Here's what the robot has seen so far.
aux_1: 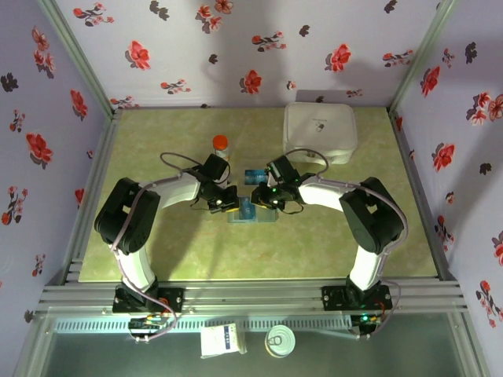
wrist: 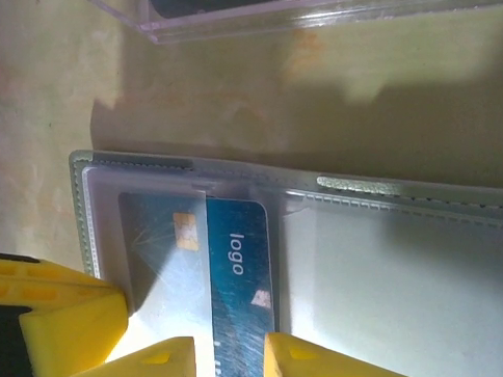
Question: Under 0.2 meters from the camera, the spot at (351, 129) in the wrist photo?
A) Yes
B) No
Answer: A

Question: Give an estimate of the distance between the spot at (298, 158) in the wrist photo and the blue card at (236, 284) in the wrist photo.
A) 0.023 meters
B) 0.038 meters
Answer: B

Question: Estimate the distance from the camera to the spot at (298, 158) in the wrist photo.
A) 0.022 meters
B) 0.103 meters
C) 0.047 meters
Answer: B

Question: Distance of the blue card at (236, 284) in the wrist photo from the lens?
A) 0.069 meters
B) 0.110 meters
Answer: B

